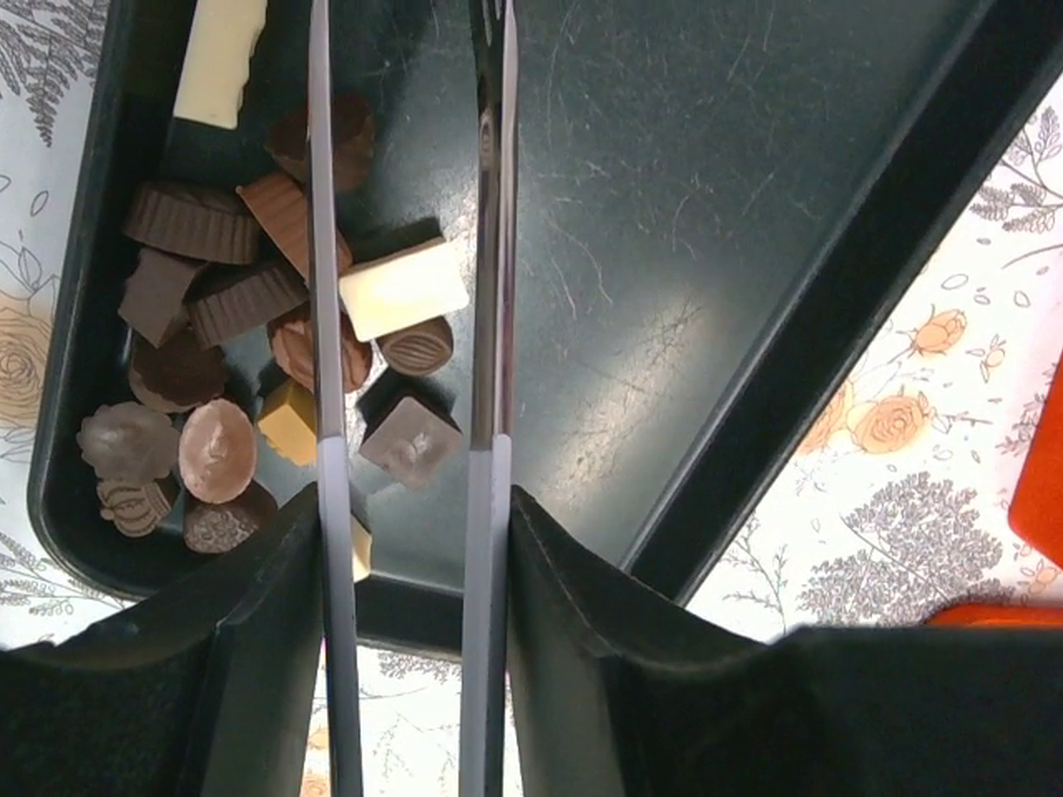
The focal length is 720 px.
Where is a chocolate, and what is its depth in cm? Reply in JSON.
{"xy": [191, 223], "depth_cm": 19.1}
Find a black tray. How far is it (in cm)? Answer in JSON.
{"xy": [768, 136], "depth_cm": 21.9}
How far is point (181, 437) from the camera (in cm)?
22.6
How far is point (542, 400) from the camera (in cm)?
25.5
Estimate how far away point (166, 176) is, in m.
0.203
